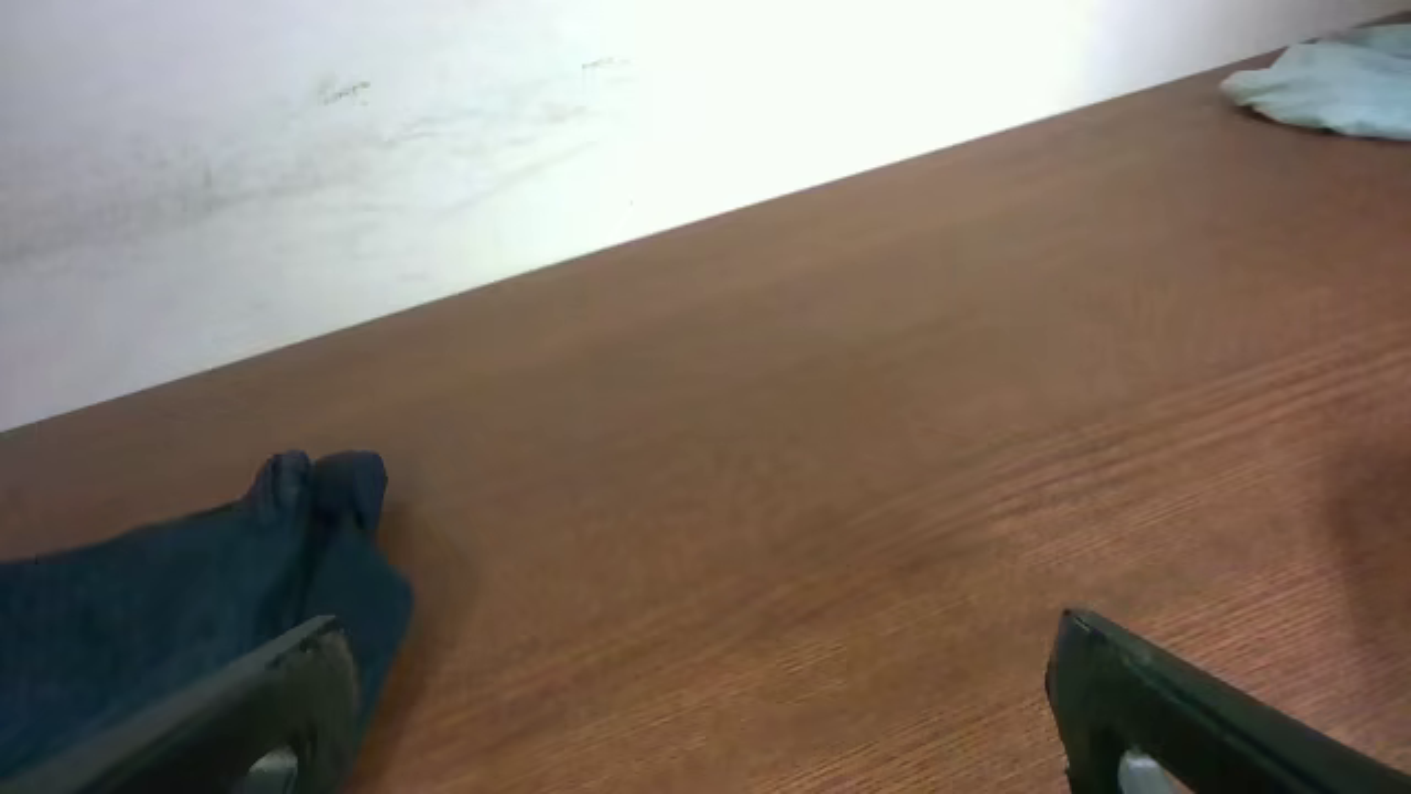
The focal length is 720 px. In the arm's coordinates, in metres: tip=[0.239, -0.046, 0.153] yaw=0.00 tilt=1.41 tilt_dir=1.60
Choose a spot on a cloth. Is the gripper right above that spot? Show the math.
Cloth: at (135, 609)
Where the gripper would land: below the picture
Error right in the picture ~ -0.281 m
Error up in the picture ~ 0.142 m
Picture right, in the arm's axes = (cos(yaw), sin(yaw)) = (cos(0.00), sin(0.00)) = (1.000, 0.000)
Picture up, in the arm's axes = (-sin(yaw), cos(yaw)) = (0.000, 1.000)
Move = error right * picture right + error up * picture up = -0.281 * (1.000, 0.000) + 0.142 * (0.000, 1.000) = (-0.281, 0.142) m
Goal = tip + move = (0.239, -0.046) + (-0.281, 0.142) = (-0.042, 0.096) m
Distance to move = sqrt((-0.281)**2 + 0.142**2) = 0.315 m
Lined up (within 0.02 m)? 0.315 >= 0.02, so no
